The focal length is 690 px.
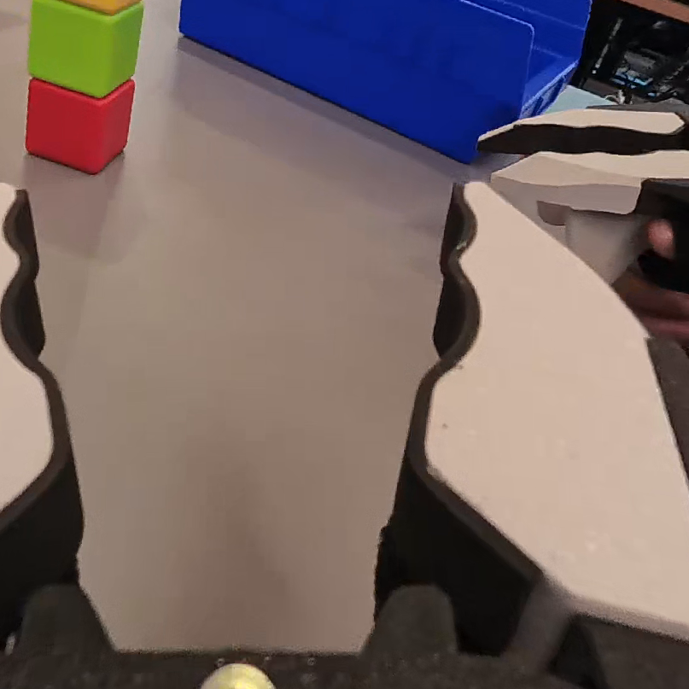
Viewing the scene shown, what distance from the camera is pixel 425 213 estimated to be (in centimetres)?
40.7

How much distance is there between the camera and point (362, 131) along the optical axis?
1.564 ft

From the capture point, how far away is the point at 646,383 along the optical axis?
0.089 meters

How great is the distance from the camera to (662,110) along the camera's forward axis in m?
0.336

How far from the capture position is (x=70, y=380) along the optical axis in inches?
9.12

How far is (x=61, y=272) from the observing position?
0.269 metres

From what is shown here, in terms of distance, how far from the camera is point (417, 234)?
0.386 m

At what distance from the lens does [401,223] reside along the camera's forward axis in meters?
0.391
